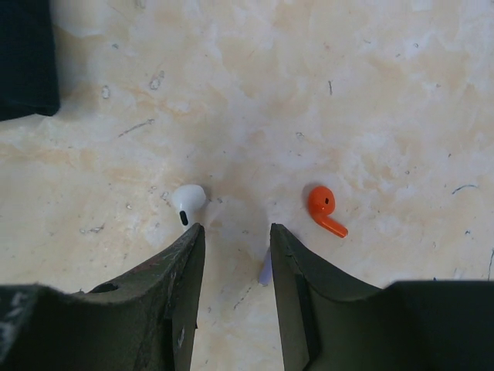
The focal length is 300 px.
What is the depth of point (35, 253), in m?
0.15
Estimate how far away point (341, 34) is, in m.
0.16
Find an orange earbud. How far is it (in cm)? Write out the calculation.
Location: (323, 208)
Edge pixels: (315, 188), (332, 233)
Span in pixels = sqrt((332 - 315)^2 + (233 - 188)^2) = 48 px
Actual span ≈ 2.7 cm
Depth = focal length * actual span / span in pixels = 300 * 2.7 / 48 = 16.9 cm
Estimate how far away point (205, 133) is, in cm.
15.6
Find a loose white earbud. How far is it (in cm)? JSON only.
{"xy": [187, 203], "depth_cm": 15.7}
